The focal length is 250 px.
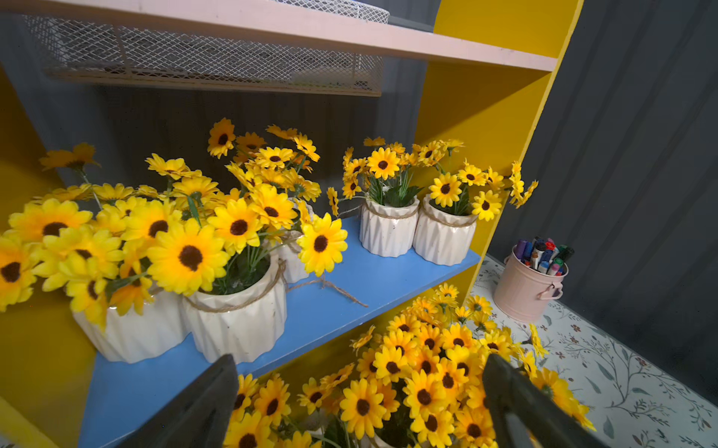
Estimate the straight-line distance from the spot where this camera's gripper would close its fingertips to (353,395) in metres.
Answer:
0.15

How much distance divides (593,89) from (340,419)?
683 mm

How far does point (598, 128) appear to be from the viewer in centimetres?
49.6

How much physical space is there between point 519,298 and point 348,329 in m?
0.38

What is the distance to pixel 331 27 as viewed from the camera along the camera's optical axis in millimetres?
146

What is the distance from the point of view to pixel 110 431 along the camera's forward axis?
191 millimetres

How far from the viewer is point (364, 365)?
10.50 inches

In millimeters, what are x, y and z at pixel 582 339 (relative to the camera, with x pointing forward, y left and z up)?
(478, -425, -207)

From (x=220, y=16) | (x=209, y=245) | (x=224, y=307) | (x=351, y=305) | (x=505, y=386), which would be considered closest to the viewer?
(x=505, y=386)

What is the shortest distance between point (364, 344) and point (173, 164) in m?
0.26

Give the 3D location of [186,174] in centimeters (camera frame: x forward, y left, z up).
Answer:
(22.4, 15.4, 4.1)

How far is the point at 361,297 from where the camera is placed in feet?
1.06

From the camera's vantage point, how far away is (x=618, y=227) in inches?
19.69

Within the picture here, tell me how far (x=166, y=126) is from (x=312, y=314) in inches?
14.02

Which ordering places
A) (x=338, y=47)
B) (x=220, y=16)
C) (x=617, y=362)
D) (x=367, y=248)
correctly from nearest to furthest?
(x=220, y=16)
(x=338, y=47)
(x=367, y=248)
(x=617, y=362)

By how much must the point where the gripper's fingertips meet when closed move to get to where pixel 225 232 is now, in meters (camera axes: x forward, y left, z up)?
(0.078, 0.092, 0.045)

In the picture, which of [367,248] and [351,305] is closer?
[351,305]

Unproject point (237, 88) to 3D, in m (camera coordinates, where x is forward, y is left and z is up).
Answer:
(0.310, 0.150, 0.156)

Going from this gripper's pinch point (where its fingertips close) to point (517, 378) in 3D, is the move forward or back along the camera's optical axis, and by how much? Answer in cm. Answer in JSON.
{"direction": "back", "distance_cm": 1.7}

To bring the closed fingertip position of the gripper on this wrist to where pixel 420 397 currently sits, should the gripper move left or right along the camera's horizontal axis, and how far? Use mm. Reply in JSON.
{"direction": "right", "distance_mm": 54}

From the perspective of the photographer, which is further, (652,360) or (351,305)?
(652,360)

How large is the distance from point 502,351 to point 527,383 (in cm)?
26.9

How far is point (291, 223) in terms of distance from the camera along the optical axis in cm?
18.5

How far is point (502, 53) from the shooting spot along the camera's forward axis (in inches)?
9.27

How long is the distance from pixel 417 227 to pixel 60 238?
0.37 metres

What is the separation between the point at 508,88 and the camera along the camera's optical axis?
33.3cm

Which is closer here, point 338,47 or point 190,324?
point 338,47
